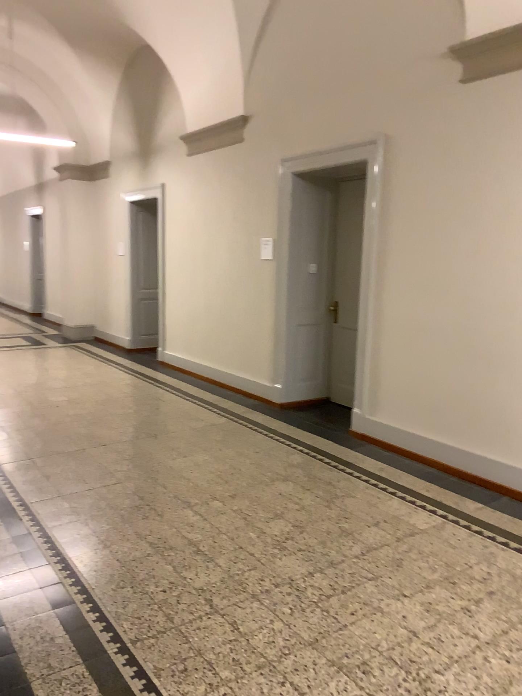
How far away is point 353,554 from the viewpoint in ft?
10.0

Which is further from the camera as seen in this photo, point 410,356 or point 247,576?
point 410,356

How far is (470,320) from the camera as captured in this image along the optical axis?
4.08 meters

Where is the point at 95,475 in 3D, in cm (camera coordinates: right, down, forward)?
(-115, 95, 403)

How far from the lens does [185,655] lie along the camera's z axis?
2264 mm

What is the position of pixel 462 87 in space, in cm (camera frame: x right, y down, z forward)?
(142, -178, 404)

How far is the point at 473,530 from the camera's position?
3352 millimetres

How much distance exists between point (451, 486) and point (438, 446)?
16.2 inches

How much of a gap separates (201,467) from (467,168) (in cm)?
286

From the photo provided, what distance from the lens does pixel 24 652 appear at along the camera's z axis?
2234 mm

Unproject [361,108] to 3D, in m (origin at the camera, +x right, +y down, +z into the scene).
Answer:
(0.84, -1.92, 4.78)

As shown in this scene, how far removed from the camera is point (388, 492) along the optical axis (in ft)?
12.7

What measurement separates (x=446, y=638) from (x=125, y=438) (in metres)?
3.18

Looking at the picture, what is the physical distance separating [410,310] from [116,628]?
3.14 metres

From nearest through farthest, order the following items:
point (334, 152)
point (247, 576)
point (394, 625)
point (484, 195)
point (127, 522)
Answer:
point (394, 625), point (247, 576), point (127, 522), point (484, 195), point (334, 152)

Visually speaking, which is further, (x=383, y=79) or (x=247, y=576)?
(x=383, y=79)

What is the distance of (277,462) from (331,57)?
3460 millimetres

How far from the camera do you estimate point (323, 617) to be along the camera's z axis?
8.29 feet

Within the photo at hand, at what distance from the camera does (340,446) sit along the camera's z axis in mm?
4793

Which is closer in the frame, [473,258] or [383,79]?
[473,258]

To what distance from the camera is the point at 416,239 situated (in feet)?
14.6

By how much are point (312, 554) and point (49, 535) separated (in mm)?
1446

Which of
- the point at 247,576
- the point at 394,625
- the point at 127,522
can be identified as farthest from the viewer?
the point at 127,522
